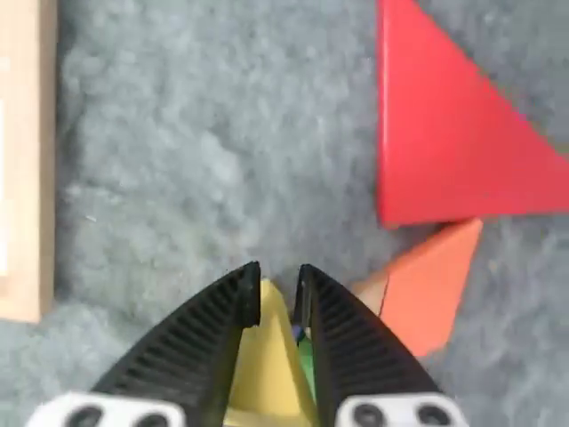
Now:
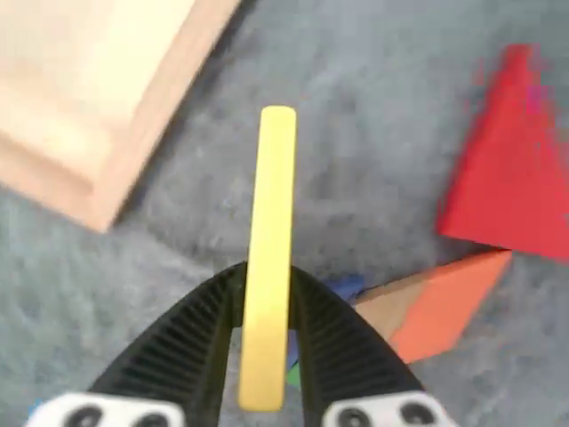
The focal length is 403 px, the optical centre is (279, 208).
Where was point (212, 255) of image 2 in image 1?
[152, 308]
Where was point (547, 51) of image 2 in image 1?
out of view
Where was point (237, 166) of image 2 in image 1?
[137, 216]
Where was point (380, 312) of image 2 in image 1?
hidden
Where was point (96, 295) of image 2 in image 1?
[62, 370]
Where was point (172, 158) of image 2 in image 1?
[72, 228]
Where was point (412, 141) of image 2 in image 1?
[314, 131]
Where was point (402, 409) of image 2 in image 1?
on the gripper
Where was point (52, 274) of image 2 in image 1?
[17, 360]
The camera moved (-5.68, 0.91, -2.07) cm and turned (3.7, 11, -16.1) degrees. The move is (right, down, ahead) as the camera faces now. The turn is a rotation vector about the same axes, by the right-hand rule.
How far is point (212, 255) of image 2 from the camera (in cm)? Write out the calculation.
Match in image 1: (152, 308)
Lens distortion: small
With the camera's turn undone = (152, 308) rotated by (-3.7, -11, 16.1) degrees = (28, 291)
Shift in x = 28 − 212 = -184 px
Pixels from centre = 28 − 279 = -251 px
Depth = (focal length × move right − pixels from centre × move ahead) / shift = (403 × (-5.68) − (-251) × (-2.07)) / (-184) = (-2289.04 − 519.57) / (-184) = -2808.61 / (-184) = 15.3 cm
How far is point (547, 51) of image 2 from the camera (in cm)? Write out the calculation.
Match in image 1: out of view, so can't triangulate
Estimated depth ≈ 14.3 cm
